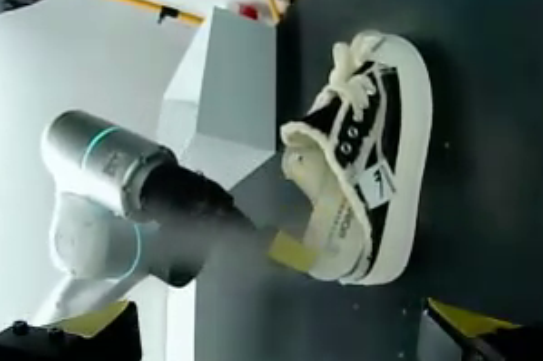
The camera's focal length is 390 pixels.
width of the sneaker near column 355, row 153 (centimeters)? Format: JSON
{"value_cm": 13.4}

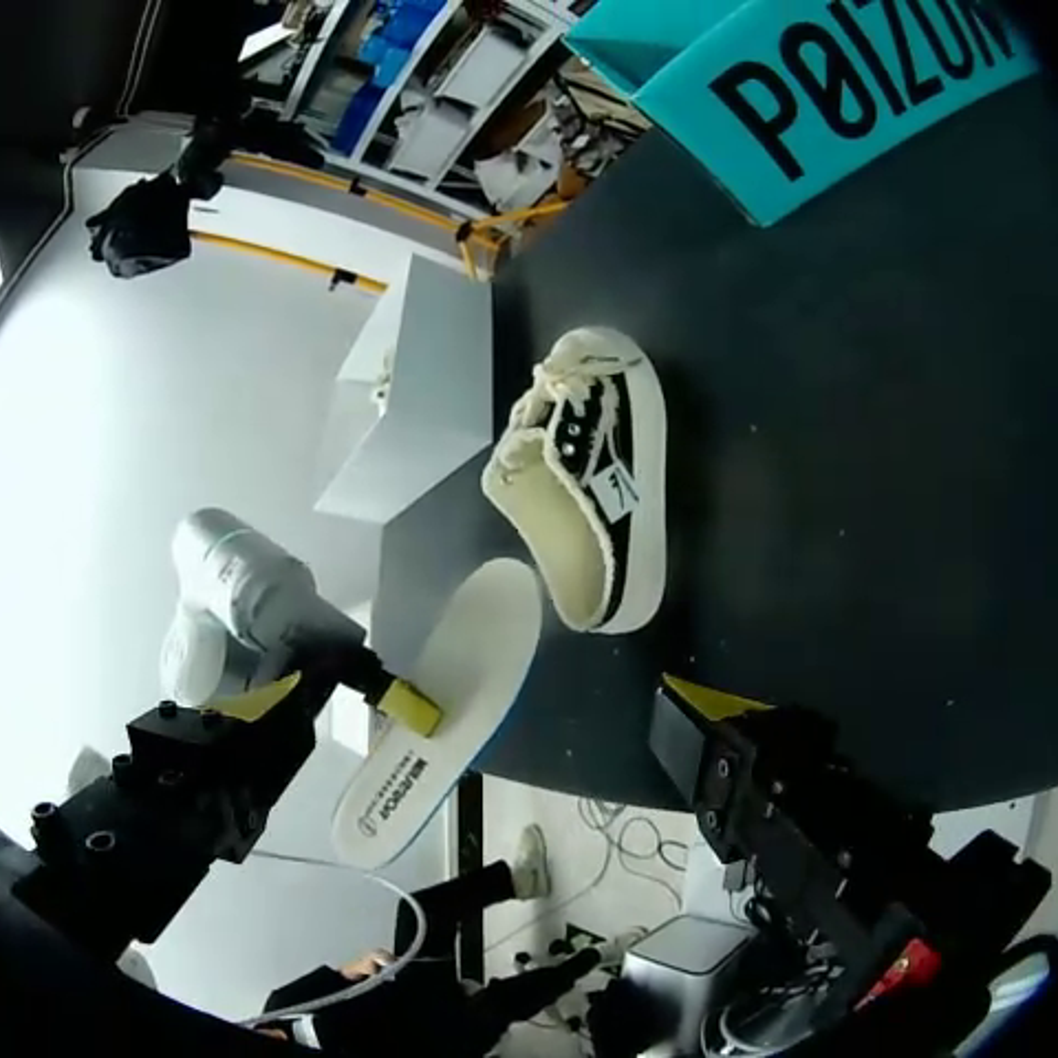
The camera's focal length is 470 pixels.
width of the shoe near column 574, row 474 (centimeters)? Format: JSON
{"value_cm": 13.5}

